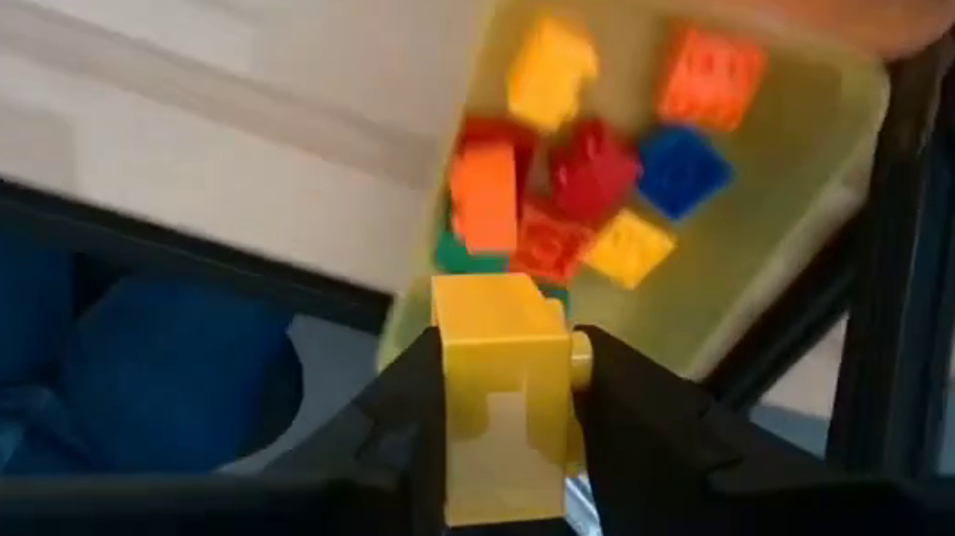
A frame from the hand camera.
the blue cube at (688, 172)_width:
0.03 m
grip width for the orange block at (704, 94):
0.03 m
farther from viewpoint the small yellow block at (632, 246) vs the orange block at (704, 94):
the small yellow block
